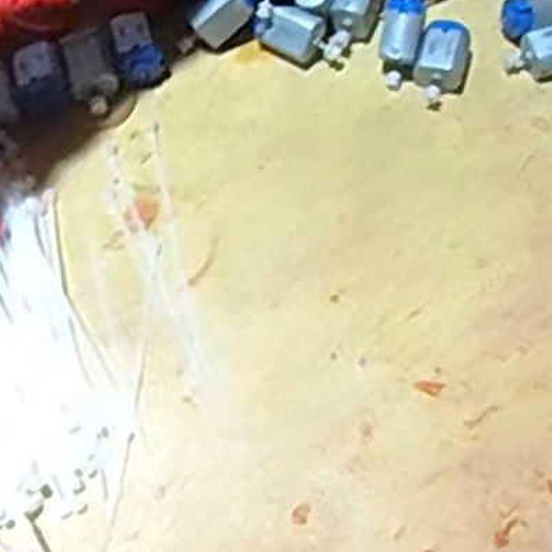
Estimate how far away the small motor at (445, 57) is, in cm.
41.1
